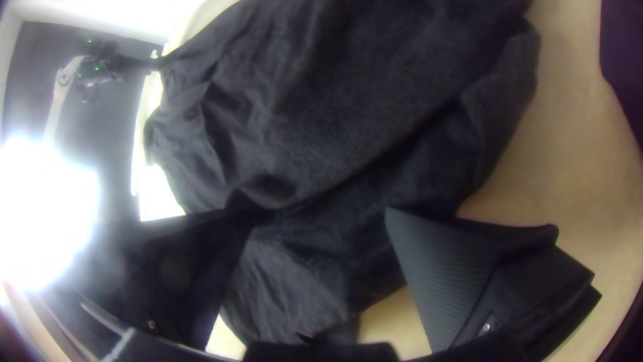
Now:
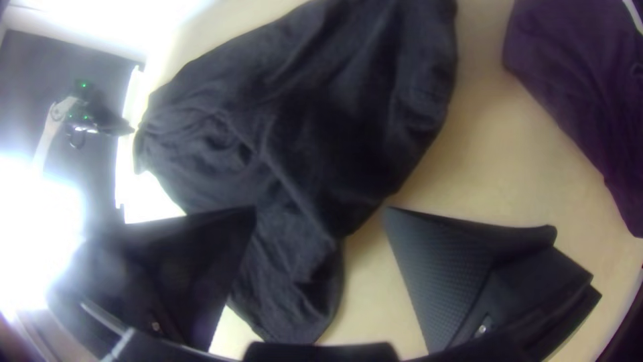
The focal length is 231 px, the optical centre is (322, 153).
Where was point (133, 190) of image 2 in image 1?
[145, 185]
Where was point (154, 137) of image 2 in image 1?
[162, 127]
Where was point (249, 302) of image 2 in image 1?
[247, 328]
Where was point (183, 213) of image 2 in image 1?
[183, 213]
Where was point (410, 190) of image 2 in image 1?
hidden
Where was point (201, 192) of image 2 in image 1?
[201, 197]
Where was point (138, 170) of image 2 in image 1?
[149, 162]
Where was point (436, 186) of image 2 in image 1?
hidden
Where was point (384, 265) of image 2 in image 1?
[409, 332]
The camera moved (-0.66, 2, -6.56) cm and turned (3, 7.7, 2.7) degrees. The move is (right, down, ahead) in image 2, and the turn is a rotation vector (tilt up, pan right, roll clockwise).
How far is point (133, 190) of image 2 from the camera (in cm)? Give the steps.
Same point in image 1: (145, 185)
Lens distortion: too large to triangulate
Estimated depth ≈ 52.0 cm
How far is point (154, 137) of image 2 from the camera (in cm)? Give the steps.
Same point in image 1: (162, 127)
Lens distortion: too large to triangulate
Estimated depth ≈ 39.4 cm
